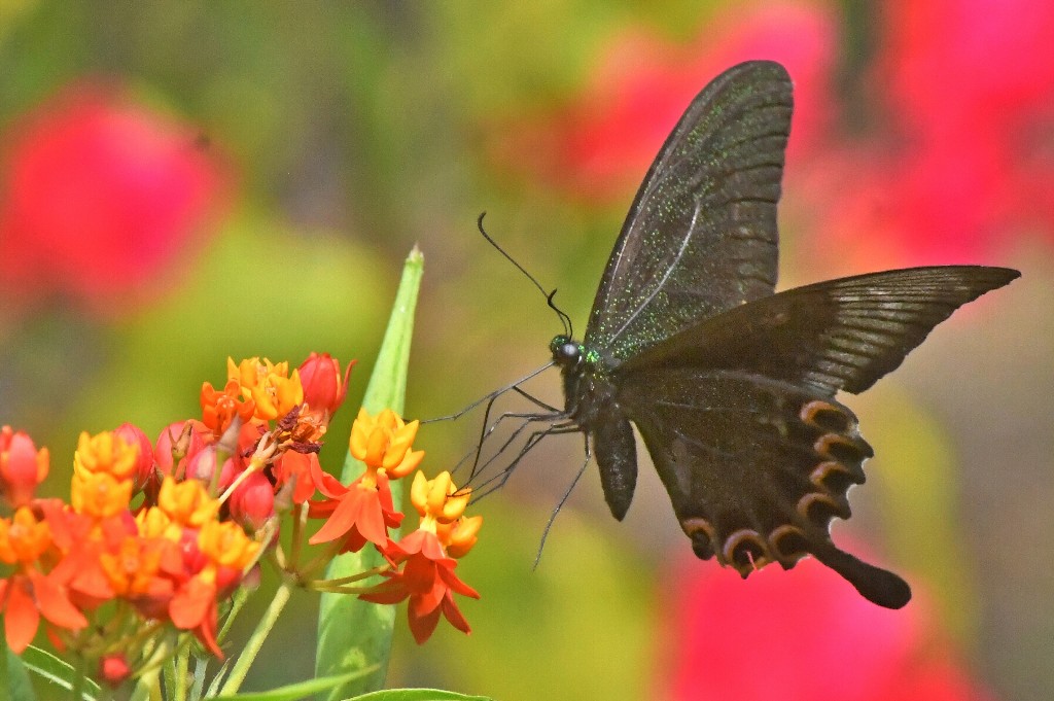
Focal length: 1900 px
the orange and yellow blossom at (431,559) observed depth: 9.2 inches
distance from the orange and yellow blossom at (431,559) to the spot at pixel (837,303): 3.3 inches
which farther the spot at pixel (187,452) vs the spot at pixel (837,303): the spot at pixel (837,303)
